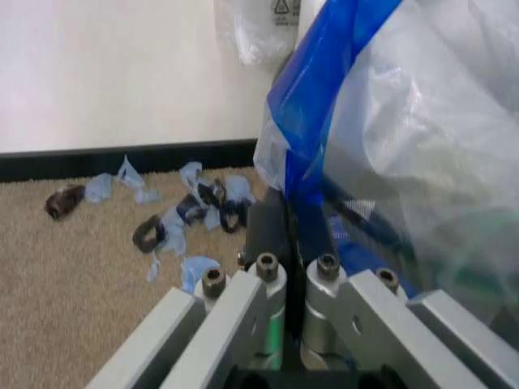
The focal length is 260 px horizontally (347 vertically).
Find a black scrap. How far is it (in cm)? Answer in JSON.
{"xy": [147, 246], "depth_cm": 43.7}
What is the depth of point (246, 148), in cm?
54.1
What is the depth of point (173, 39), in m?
0.423
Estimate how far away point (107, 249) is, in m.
0.433
